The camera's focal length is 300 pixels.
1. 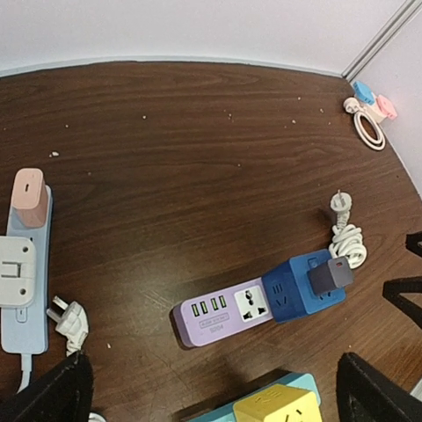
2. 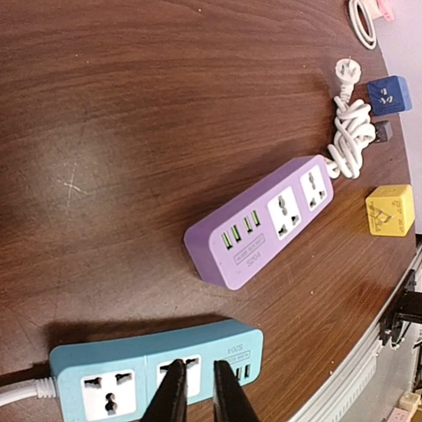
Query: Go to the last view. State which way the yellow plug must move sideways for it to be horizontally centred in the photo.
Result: Left.
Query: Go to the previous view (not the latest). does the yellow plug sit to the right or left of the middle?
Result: Right.
